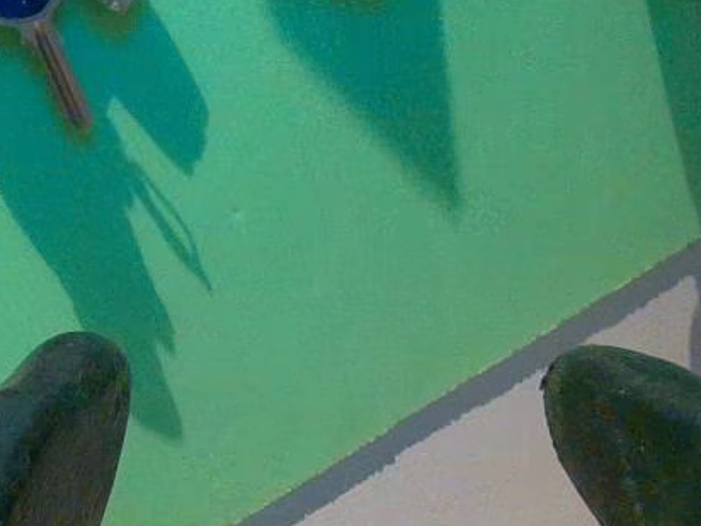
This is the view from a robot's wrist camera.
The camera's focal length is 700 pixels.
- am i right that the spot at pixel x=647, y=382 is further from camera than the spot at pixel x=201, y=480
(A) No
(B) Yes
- (A)
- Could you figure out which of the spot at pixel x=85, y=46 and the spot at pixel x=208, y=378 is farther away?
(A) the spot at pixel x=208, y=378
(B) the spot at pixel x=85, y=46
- (A)
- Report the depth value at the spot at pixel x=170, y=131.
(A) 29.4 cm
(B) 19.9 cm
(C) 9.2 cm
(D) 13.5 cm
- (B)
